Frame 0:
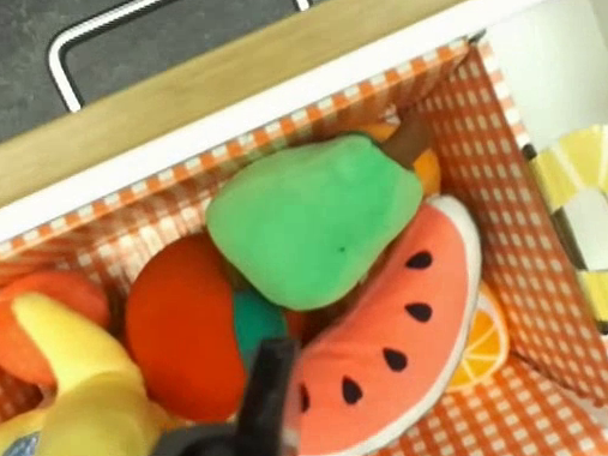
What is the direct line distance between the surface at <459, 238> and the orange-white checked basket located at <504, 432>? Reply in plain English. approx 9.5 centimeters
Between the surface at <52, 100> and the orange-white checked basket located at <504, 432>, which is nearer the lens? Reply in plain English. The orange-white checked basket located at <504, 432> is nearer.
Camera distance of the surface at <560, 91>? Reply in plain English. About 43.1 centimeters.
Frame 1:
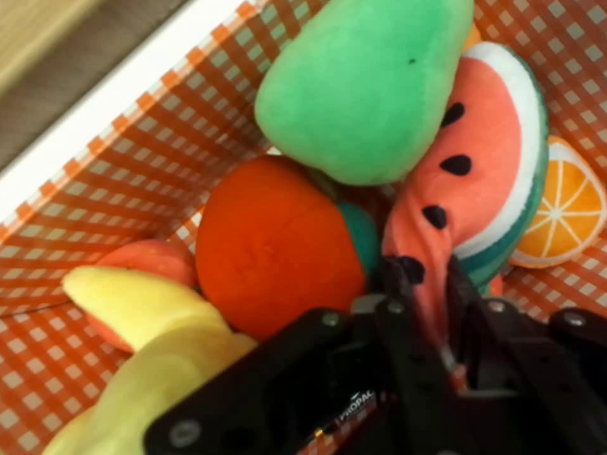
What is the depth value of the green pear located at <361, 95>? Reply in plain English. Looks like 14.1 centimeters.
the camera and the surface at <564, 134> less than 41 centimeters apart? yes
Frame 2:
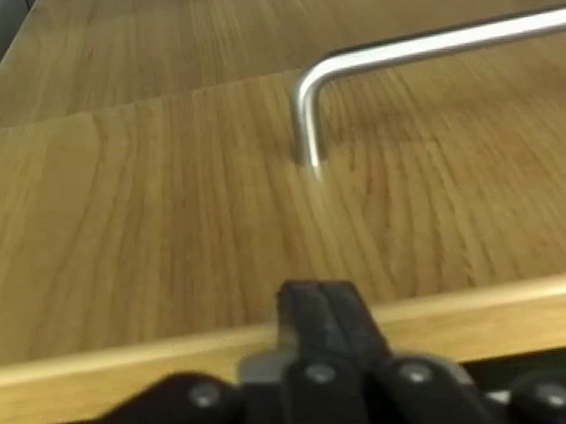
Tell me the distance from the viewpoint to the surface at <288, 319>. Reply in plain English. It's about 15.5 centimeters away.
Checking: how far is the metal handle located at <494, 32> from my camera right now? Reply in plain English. About 23.3 centimeters from the camera.
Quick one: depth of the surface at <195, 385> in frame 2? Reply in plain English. It's 12.0 centimeters away.
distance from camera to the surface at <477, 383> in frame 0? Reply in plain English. It's 41.1 centimeters away.
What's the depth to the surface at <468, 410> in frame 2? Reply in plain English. The surface at <468, 410> in frame 2 sits about 12.1 centimeters away.
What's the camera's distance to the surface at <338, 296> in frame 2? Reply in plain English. Its depth is about 16.0 centimeters.
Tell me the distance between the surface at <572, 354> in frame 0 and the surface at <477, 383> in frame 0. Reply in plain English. About 5.3 centimeters.
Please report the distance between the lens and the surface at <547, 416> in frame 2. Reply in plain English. It's about 12.2 centimeters away.
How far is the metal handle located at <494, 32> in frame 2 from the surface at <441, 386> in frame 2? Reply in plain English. Straight line: 13.2 centimeters.
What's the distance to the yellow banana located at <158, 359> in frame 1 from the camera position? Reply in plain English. The camera is 14.3 centimeters from the yellow banana located at <158, 359> in frame 1.
